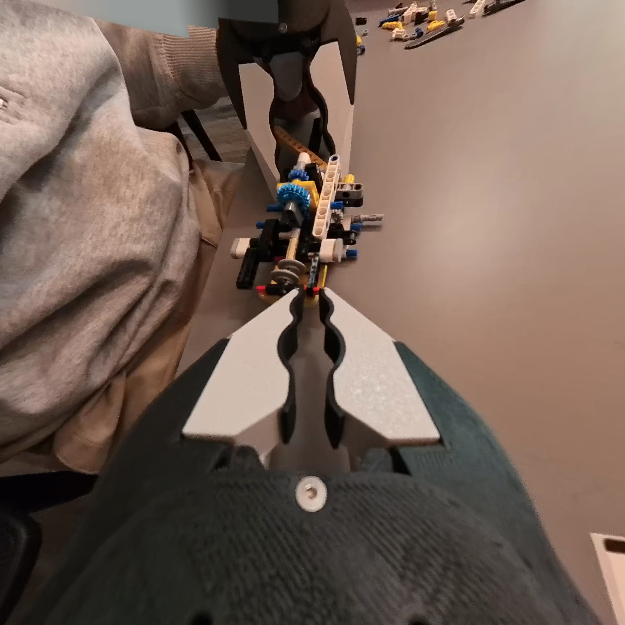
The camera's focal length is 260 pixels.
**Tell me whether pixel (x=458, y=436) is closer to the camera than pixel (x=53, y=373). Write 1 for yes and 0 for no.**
1

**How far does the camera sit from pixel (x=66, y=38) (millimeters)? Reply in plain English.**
Measured from the camera, pixel (x=66, y=38) is 196 mm away.

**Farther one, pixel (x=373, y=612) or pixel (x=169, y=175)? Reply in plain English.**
Of pixel (x=373, y=612) and pixel (x=169, y=175), the one with the larger depth is pixel (x=169, y=175).

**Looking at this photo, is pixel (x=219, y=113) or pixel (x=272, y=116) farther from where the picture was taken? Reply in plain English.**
Seen from the camera, of pixel (x=219, y=113) and pixel (x=272, y=116) the further one is pixel (x=219, y=113).

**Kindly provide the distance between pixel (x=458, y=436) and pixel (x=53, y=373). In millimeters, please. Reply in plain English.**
The 3D distance between pixel (x=458, y=436) and pixel (x=53, y=373) comes to 255 mm.

